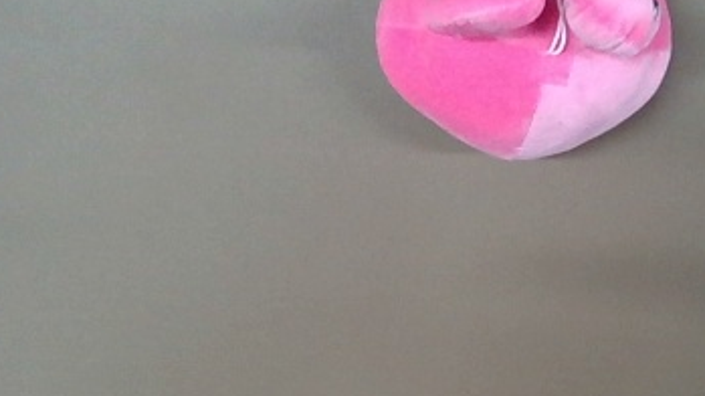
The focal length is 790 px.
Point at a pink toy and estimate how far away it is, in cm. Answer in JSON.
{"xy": [528, 39], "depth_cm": 41.6}
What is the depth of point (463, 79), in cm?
44.6
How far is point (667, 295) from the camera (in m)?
0.60
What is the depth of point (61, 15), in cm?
57.5
